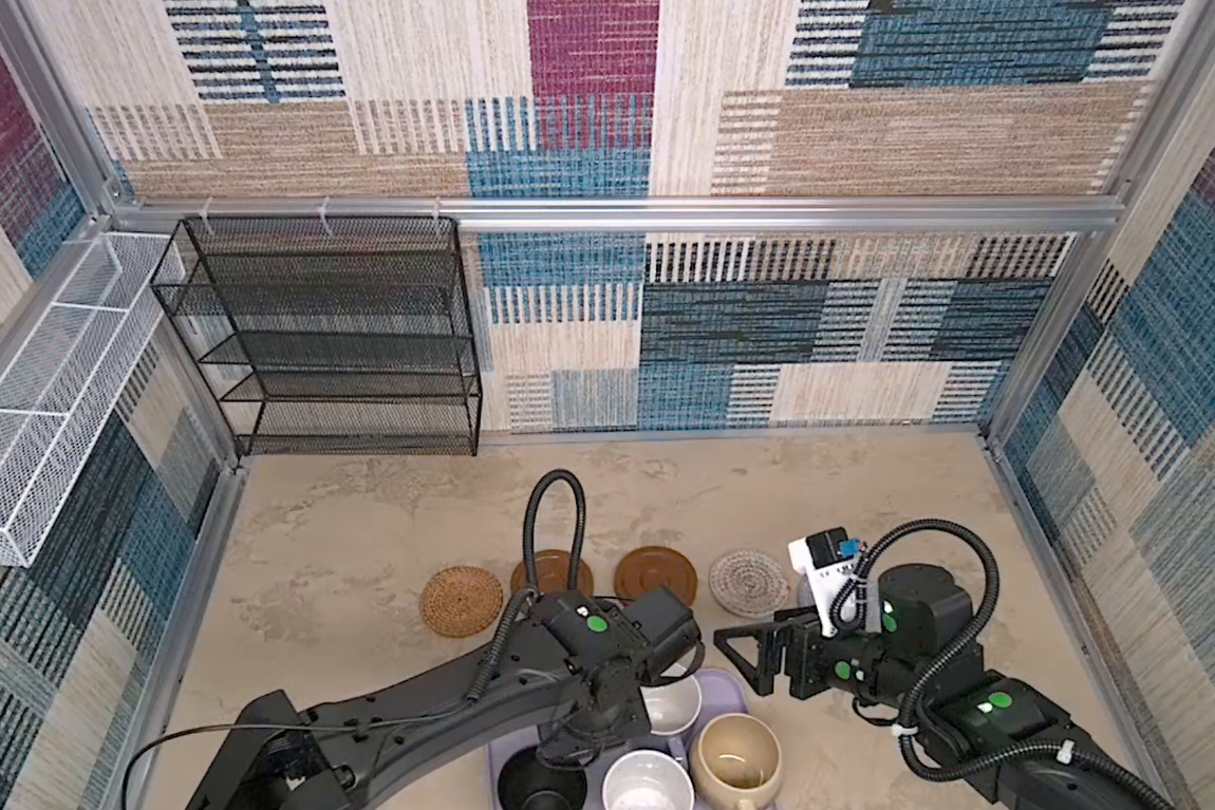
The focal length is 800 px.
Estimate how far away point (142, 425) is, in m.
1.039
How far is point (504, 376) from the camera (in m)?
1.183
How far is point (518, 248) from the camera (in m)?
1.020
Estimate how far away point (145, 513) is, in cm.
104.1
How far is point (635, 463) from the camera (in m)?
1.199
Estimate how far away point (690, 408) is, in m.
1.234
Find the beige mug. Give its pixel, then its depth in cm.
(736, 757), 89.3 cm
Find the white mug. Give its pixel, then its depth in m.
(648, 796), 0.866 m
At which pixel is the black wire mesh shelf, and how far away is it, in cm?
(305, 330), 111.1 cm
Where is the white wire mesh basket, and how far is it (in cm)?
(13, 464), 73.8 cm
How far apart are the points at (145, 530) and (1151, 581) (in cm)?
124.3
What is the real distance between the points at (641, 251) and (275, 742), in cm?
76.7
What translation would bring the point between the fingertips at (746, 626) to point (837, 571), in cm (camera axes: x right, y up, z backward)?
6.2, 6.2, 9.2
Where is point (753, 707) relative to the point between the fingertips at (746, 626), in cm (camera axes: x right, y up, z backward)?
3.6, -11.3, -13.8
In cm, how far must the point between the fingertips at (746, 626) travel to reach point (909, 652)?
19.4
